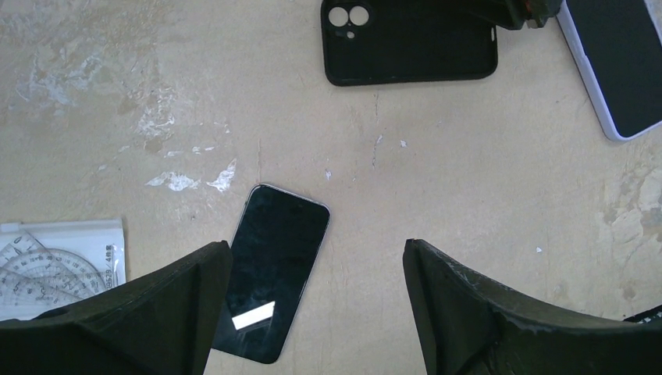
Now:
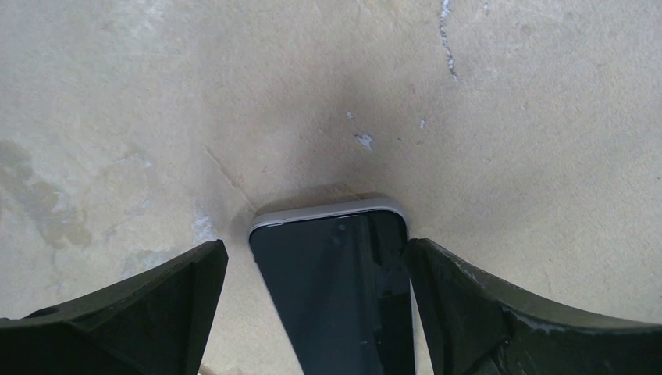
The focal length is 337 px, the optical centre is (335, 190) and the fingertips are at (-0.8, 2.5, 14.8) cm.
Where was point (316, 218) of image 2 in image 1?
[291, 194]
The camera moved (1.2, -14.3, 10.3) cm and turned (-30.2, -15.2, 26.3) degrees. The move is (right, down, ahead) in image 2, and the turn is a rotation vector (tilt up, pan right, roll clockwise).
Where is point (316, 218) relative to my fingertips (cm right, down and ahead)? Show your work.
In image 1: (291, 194)
Lens distortion: small
With the camera's turn undone = (291, 194) rotated by (30.2, 15.2, -26.3) degrees = (342, 6)
Shift in y = 6 - 218 = -212 px
Pixels from centre = 6 - 190 = -184 px
Depth = (focal length * move down - pixels from centre * move ahead) / shift = (337 * (-14.3) - (-184) * 10.3) / (-212) = (-4819.1 - (-1895.2)) / (-212) = -2923.9 / (-212) = 13.8 cm
Right of the camera = (x - centre x) * depth / focal length = (316 - 335) * 13.8 / 337 = -0.8 cm
Down from the camera = (y - centre y) * depth / focal length = (218 - 190) * 13.8 / 337 = 1.1 cm
Offset = (right, down, depth) - fingertips = (-0.8, 1.1, 13.8) - (-0.8, 2.5, 14.8) = (0.0, -1.4, -1.0) cm
Is that point where the fingertips would close? maybe
